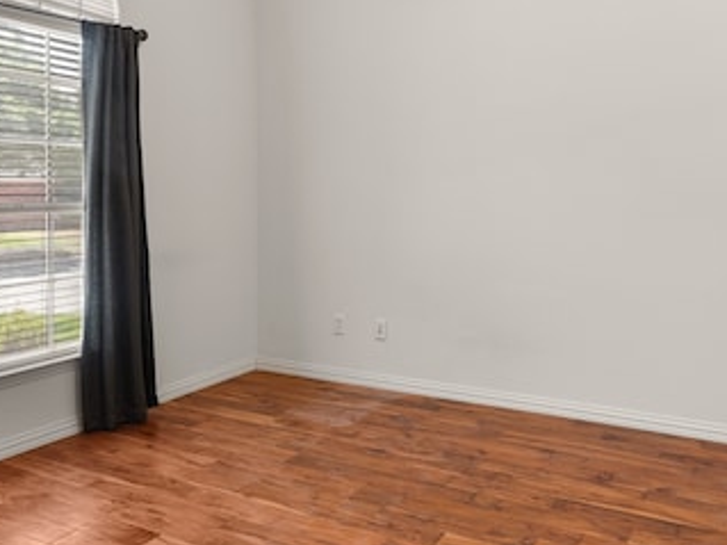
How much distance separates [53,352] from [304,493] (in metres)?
1.52

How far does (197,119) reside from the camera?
13.5ft

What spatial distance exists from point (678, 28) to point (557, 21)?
610 mm

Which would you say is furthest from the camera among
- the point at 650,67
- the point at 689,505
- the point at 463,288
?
the point at 463,288

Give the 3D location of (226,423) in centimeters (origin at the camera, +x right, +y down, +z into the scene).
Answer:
(-69, 76, 371)

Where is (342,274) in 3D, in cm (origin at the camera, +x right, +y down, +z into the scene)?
(-12, 0, 435)

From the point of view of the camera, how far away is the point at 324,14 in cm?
419

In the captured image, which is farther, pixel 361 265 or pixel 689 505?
pixel 361 265

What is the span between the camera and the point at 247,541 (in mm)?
2496

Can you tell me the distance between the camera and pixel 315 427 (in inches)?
142

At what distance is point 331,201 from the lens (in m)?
4.34

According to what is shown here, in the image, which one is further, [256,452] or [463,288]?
[463,288]

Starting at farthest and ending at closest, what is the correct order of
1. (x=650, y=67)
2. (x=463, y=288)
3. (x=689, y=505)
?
(x=463, y=288), (x=650, y=67), (x=689, y=505)

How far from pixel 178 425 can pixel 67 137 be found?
1562mm

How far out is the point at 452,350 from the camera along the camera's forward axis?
13.1ft

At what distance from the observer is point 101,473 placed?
3135mm

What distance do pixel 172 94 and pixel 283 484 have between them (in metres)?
2.28

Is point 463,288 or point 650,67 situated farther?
point 463,288

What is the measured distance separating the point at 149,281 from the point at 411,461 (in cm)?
172

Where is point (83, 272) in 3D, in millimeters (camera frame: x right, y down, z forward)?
(-1416, -19, 3597)

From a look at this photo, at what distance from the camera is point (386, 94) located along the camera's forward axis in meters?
4.03

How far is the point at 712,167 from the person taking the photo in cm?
314

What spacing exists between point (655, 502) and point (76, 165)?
3061mm
